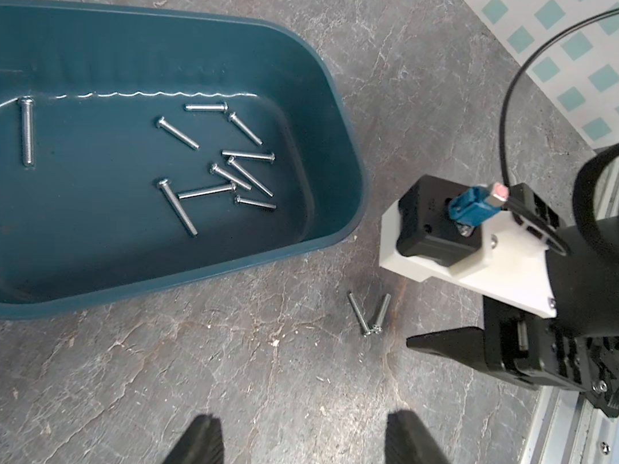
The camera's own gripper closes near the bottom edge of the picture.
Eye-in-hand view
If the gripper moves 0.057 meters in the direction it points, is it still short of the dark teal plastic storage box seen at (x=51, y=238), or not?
Yes.

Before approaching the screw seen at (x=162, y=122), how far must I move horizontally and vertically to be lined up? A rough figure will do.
0.10 meters left / 0.02 meters up.

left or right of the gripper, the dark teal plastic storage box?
Left.

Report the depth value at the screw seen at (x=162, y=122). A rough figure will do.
0.28 meters.

